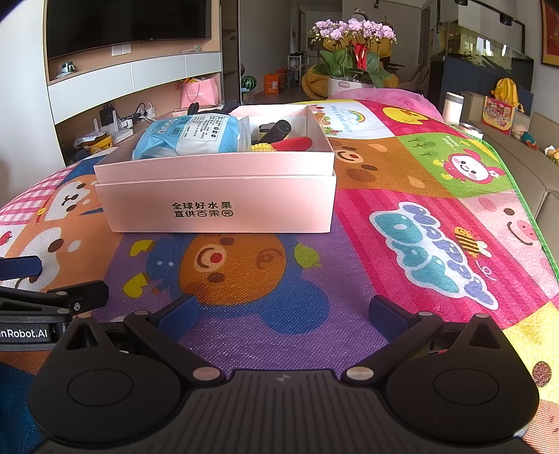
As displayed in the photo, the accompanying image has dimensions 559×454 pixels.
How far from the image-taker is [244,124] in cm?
24.0

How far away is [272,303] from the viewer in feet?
0.52

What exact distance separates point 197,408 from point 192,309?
0.250 ft

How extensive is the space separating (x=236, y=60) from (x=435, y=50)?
6.384 ft

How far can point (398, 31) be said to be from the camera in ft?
11.49

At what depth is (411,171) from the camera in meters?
0.35

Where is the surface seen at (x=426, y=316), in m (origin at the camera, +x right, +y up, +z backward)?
(0.052, -0.029, -0.082)

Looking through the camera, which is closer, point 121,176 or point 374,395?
point 374,395

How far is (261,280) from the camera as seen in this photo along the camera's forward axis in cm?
17.2

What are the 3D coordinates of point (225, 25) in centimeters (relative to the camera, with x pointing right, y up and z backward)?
(-54.2, 199.5, -183.2)

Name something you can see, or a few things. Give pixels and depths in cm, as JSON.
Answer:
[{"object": "black cylinder", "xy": [276, 131], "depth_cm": 24.1}, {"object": "potted orchid", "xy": [353, 52], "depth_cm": 95.4}, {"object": "blue-and-white packet", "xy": [189, 138], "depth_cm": 19.6}]

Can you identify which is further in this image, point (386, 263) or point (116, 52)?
point (116, 52)

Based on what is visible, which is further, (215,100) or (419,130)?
(215,100)

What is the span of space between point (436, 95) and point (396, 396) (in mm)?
2442

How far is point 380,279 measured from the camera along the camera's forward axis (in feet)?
0.56

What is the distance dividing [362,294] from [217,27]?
2.56 meters

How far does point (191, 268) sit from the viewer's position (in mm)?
179

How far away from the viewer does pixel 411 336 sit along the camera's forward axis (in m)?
0.07
